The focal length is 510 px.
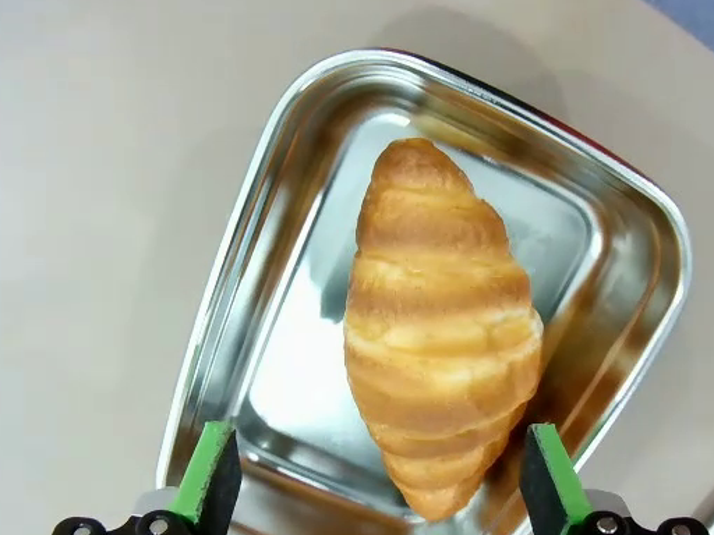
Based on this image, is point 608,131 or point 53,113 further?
point 53,113

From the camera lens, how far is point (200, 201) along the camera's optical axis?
19.1cm

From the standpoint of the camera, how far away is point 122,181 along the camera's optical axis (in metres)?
0.192

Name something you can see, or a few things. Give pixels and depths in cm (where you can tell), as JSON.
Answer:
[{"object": "croissant", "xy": [439, 323], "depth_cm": 14.5}, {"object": "steel tray", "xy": [285, 225]}]

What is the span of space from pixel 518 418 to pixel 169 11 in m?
0.203

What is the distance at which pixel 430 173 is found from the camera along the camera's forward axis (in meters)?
0.149

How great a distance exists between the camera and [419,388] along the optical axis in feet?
0.483

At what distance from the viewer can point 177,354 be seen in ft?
0.691

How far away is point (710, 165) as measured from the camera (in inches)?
6.41

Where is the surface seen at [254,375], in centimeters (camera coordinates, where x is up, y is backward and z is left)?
(-4.5, -20.4, 4.3)

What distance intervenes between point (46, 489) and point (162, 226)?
20.0 centimetres

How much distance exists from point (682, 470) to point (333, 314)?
189 mm

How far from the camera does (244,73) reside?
0.175m

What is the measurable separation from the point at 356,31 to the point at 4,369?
24.9cm

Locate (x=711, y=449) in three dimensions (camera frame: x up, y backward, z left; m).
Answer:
(-0.089, -0.194, -0.176)

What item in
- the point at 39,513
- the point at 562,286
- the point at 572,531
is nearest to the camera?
the point at 572,531

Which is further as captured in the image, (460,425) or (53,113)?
(53,113)

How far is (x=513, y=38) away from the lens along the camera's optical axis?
16.1 cm
